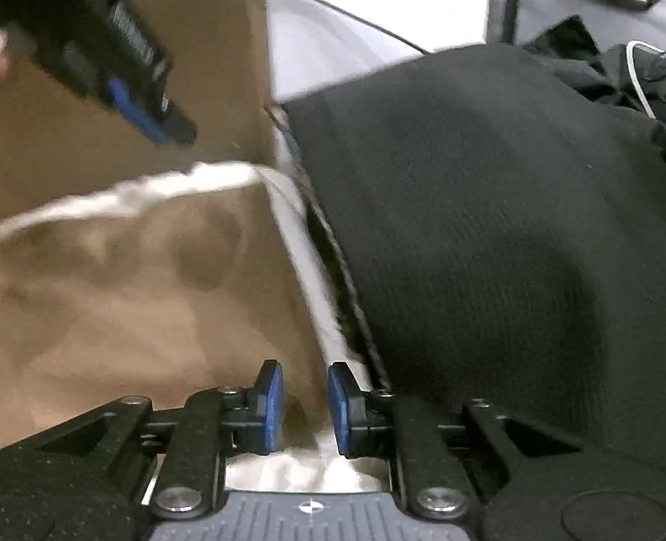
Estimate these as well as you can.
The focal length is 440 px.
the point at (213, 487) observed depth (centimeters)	5.9
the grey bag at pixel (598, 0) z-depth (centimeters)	45.7
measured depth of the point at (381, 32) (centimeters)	33.2
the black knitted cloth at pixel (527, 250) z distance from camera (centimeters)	13.7
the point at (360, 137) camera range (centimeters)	17.9
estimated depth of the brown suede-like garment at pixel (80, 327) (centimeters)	20.9
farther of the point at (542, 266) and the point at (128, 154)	point at (128, 154)
